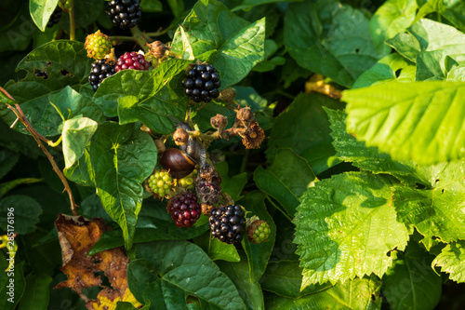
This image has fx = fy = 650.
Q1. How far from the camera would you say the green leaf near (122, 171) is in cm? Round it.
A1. 33

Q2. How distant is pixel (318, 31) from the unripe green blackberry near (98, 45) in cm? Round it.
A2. 17

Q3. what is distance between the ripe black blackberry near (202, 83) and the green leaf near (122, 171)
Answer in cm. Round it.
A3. 6

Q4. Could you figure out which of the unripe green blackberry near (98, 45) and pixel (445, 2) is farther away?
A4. pixel (445, 2)

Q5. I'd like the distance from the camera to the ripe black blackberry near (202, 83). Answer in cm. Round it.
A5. 33

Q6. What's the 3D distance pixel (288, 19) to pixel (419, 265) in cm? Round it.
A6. 19

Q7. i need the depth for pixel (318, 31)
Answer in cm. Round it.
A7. 45

